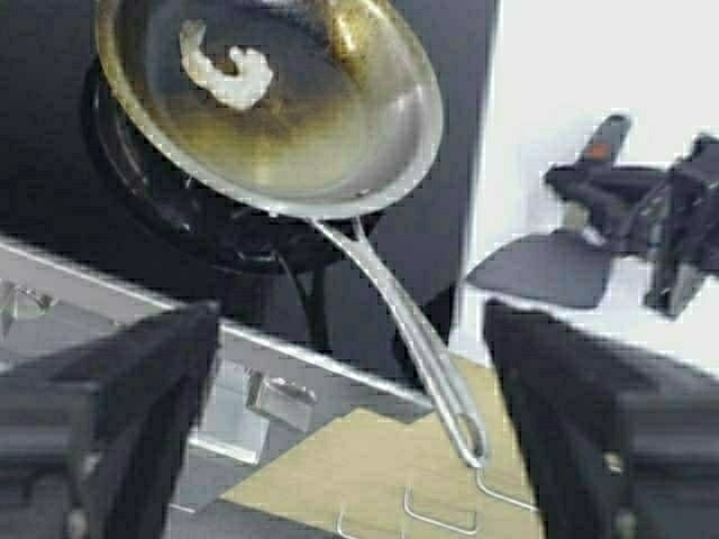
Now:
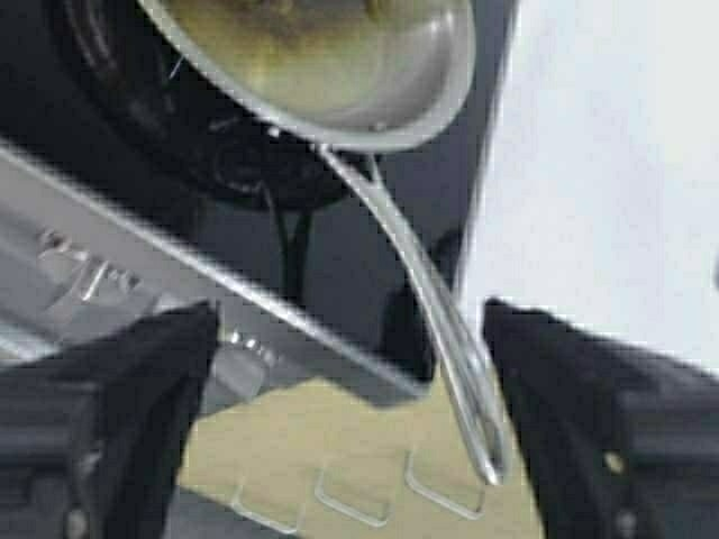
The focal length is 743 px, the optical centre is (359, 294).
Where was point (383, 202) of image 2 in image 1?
[365, 254]
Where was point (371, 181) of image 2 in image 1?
[355, 238]
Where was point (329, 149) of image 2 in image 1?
[320, 220]
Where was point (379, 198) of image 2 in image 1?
[362, 251]
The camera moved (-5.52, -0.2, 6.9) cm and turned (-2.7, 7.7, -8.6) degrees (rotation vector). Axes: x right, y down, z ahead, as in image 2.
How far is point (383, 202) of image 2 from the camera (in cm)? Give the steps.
Match in image 1: (365, 254)
Lens distortion: small
Without the rotation = (365, 254) rotated by (2.7, -7.7, 8.6) degrees = (274, 212)
Disparity in x = 274 - 383 = -109 px
Pixels from centre = 274 - 359 = -85 px
Depth = (focal length · move right - pixels from centre · move ahead) / disparity = (743 · (-5.52) - (-85) · 6.9) / (-109) = (-4101.36 - (-586.5)) / (-109) = -3514.86 / (-109) = 32.2 cm
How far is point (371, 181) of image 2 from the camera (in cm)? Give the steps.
Match in image 1: (355, 238)
Lens distortion: small
Without the rotation = (355, 238) rotated by (2.7, -7.7, 8.6) degrees = (266, 195)
Disparity in x = 266 - 371 = -105 px
Pixels from centre = 266 - 359 = -93 px
Depth = (focal length · move right - pixels from centre · move ahead) / disparity = (743 · (-5.52) - (-93) · 6.9) / (-105) = (-4101.36 - (-641.7)) / (-105) = -3459.66 / (-105) = 32.9 cm
